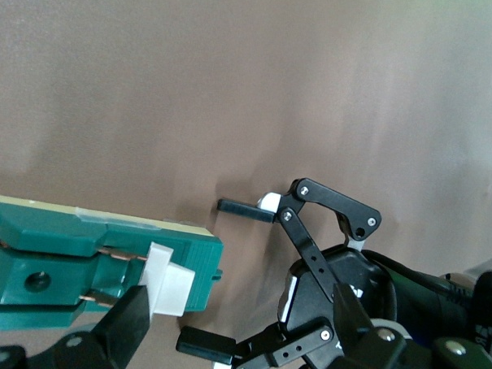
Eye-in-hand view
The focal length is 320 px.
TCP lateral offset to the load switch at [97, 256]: left 63mm
